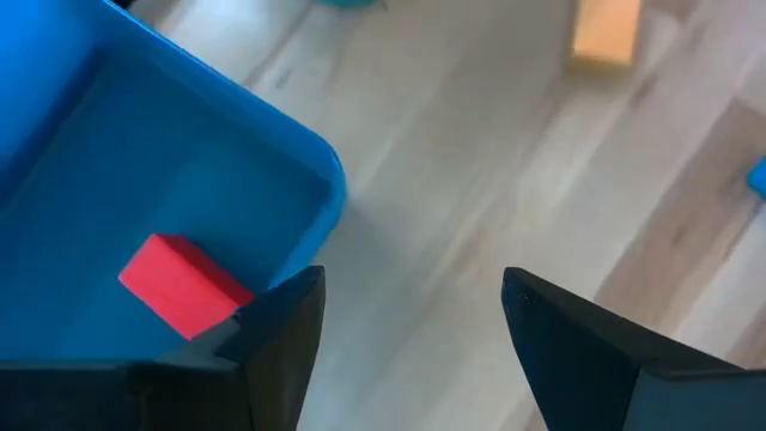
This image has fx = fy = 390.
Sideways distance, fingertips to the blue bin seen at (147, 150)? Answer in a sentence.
My estimate is 150 mm left.
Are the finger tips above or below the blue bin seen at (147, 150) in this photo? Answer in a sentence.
The finger tips appear below the blue bin seen at (147, 150) in the photo.
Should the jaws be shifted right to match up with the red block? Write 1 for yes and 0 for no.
0
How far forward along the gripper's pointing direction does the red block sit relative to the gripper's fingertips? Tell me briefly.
69 mm more.
